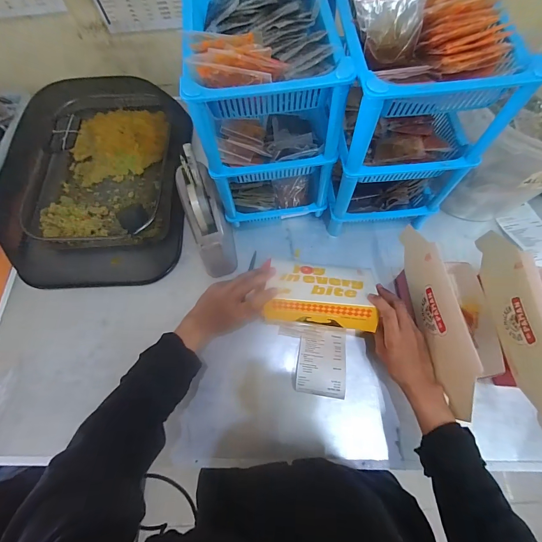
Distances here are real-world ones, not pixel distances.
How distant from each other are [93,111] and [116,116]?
0.070 meters

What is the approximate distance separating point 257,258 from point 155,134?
0.362 meters

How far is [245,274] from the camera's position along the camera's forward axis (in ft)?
1.691

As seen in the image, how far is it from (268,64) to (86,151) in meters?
0.541

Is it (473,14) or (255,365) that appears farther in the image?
(255,365)

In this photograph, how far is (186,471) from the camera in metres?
0.509

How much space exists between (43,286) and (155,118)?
1.403 ft

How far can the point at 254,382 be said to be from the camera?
54.4 centimetres

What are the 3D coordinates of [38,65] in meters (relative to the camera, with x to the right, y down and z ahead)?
(-0.526, -0.465, 0.679)

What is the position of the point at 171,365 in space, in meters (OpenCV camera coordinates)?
(-0.140, 0.132, 0.447)

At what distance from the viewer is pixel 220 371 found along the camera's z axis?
554 millimetres

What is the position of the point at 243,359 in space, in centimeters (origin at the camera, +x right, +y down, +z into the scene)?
(-4.8, 15.3, 55.4)

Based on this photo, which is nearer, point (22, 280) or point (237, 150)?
point (237, 150)

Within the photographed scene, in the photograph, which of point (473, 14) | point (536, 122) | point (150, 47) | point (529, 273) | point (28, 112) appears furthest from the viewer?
point (150, 47)

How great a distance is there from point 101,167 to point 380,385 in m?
0.721

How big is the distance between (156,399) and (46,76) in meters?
0.771

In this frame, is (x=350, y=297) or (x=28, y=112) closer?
(x=350, y=297)

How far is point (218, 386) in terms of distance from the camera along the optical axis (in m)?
0.549

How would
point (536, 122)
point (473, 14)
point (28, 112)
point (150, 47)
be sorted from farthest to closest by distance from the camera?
point (150, 47) → point (28, 112) → point (536, 122) → point (473, 14)

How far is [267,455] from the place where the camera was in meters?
0.513

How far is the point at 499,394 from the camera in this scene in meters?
0.512

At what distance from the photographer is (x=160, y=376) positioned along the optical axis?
0.433 meters

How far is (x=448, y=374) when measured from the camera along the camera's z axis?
16.86 inches
